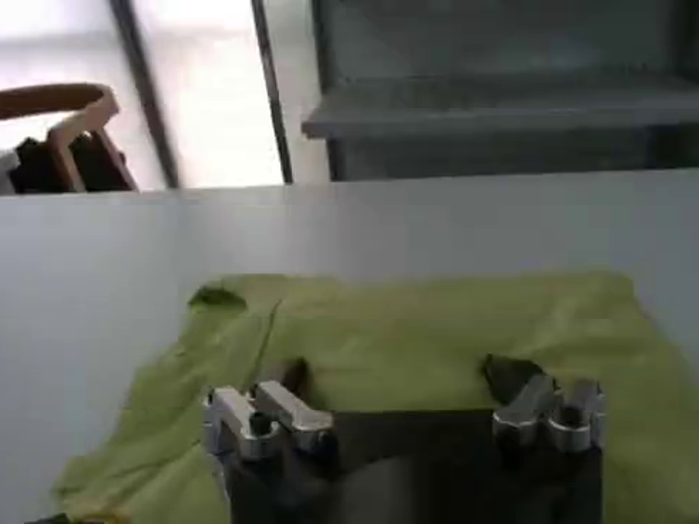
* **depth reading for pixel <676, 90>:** 39 inches.
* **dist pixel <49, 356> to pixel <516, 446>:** 11 inches.
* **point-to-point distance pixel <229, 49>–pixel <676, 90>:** 50 inches.
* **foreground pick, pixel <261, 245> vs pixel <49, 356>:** Pixel <49, 356>.
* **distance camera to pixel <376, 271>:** 14 inches.
